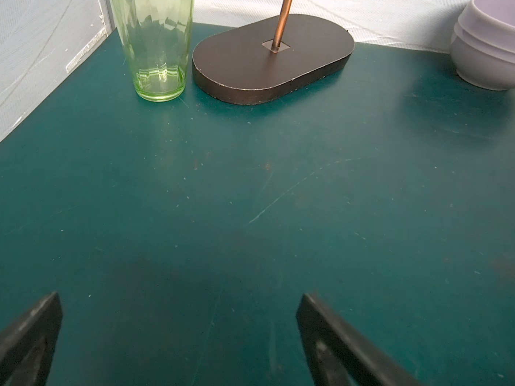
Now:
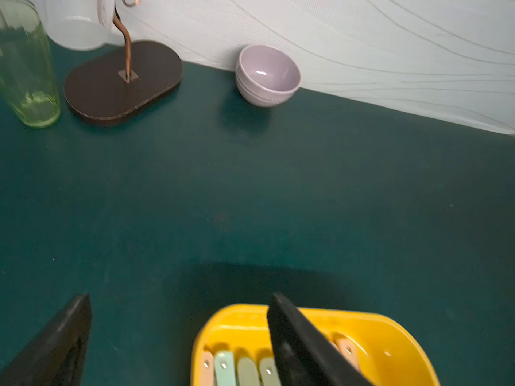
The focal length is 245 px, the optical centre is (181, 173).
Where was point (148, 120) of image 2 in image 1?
[307, 101]
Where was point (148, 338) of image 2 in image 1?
out of view
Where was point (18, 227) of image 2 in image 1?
[118, 223]
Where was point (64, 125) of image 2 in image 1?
[189, 102]
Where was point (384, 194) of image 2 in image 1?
out of view
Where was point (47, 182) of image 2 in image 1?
[164, 165]
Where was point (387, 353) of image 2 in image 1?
out of view
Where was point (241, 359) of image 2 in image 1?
out of view
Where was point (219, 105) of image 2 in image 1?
[419, 88]
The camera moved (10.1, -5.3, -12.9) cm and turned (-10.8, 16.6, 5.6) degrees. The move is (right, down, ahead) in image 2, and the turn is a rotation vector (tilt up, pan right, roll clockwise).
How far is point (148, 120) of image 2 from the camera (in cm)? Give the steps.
Match in image 1: (307, 101)
Lens distortion: small
Without the rotation = (307, 101) rotated by (10.8, -16.6, -5.6) degrees = (224, 48)
Parallax in x = 224 - 148 = 76 px
Pixels from centre = 224 - 181 = 43 px
Depth = (focal length · move right - pixels from centre · move ahead) / parallax = (245 · 10.1 - 43 · (-12.9)) / 76 = (2474.5 - (-554.7)) / 76 = 3029.2 / 76 = 39.9 cm
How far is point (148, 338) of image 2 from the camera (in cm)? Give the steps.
Match in image 1: out of view, so can't triangulate
Depth ≈ 26.5 cm
